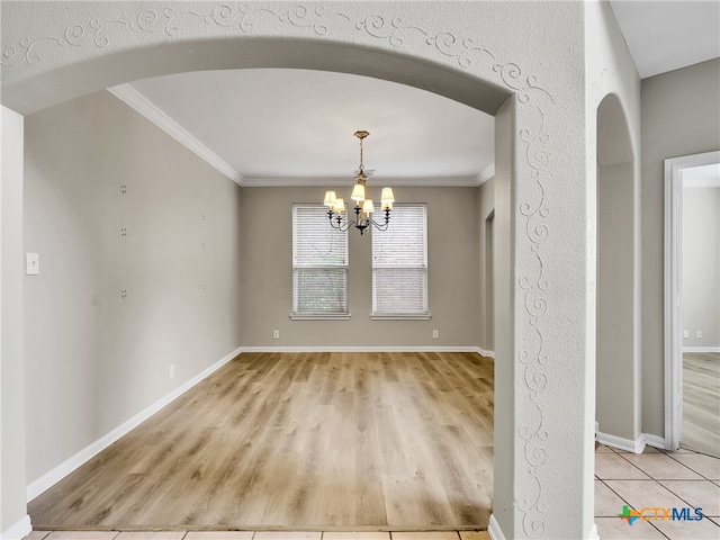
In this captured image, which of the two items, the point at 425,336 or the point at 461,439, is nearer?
the point at 461,439

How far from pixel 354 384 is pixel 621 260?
288 centimetres

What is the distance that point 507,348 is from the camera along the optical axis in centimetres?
174

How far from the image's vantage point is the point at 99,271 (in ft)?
9.39

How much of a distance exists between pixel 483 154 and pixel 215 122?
122 inches

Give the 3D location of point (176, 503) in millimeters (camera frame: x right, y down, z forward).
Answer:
(-994, 1261, 2143)

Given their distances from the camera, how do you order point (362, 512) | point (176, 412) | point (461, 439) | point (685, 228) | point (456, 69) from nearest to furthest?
point (456, 69) → point (362, 512) → point (461, 439) → point (176, 412) → point (685, 228)

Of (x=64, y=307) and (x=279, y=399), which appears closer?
(x=64, y=307)

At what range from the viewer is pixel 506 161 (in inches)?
68.9

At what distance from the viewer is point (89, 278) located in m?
2.75

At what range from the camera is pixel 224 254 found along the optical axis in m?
5.48

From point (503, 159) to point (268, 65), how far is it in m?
1.21

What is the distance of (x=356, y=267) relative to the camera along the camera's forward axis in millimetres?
6285

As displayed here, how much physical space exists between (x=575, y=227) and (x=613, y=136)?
1.44m

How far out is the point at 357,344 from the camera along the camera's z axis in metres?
6.31

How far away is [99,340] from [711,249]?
7.94m

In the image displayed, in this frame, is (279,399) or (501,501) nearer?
(501,501)

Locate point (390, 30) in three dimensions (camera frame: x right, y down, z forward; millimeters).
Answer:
(130, -1006, 1669)

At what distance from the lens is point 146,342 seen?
136 inches

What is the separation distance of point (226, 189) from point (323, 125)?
89.8 inches

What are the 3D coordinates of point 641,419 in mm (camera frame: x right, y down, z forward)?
(2043, 1081, 2875)

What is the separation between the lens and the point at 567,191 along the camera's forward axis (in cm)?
167

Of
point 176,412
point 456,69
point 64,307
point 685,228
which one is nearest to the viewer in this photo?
point 456,69
